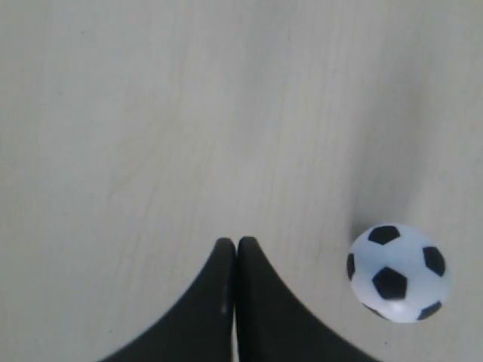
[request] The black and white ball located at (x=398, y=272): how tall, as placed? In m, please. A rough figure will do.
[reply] 0.03 meters.
